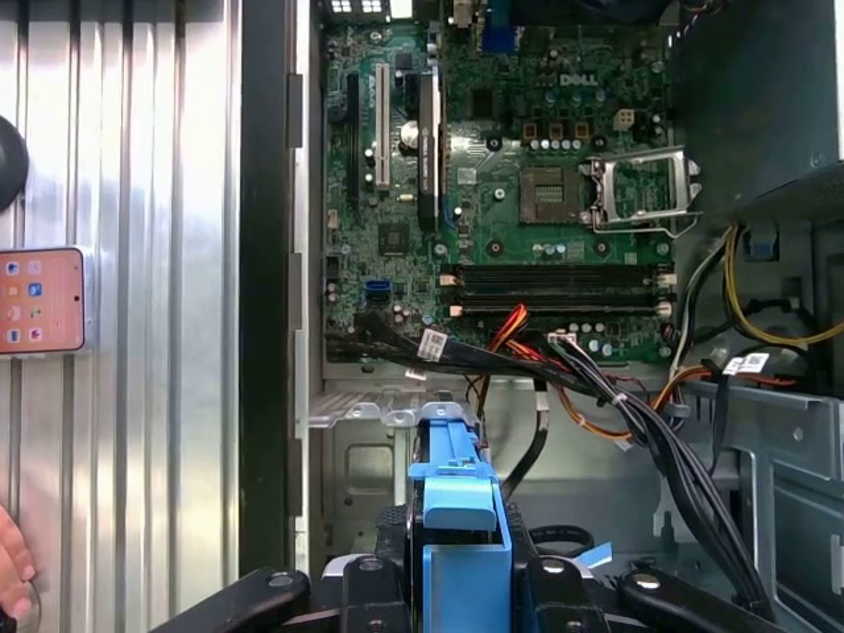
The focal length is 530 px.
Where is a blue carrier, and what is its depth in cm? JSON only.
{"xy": [460, 520], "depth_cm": 12.5}
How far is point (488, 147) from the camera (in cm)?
37.1
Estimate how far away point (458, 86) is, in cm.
37.4
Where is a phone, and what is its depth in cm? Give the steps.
Pixel: (40, 302)
Endpoints: (42, 249), (42, 352)
Size in pixels = 352 - 249 = 103 px
Physical size ~ 7.5 cm
Distance = focal length * physical size / size in pixels = 530 * 7.5 / 103 = 38.6 cm
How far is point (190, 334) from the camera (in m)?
0.384
